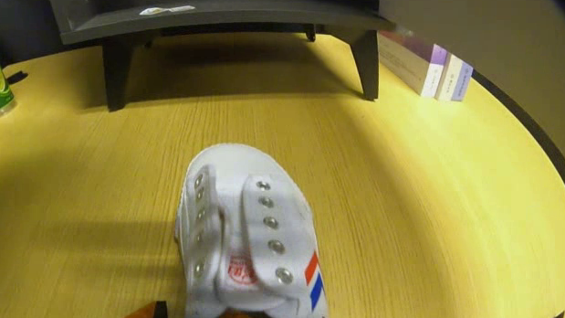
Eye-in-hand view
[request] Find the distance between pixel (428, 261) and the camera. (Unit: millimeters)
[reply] Depth: 192 mm.
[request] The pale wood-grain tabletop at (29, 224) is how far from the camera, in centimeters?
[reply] About 17.2 cm from the camera.
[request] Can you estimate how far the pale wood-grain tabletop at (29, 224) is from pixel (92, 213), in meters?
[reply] approx 0.061 m
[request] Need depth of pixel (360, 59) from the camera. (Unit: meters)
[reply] 0.333 m or so.
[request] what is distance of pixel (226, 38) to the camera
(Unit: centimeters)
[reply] 50.5 cm, roughly.
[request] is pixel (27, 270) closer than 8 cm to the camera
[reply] no
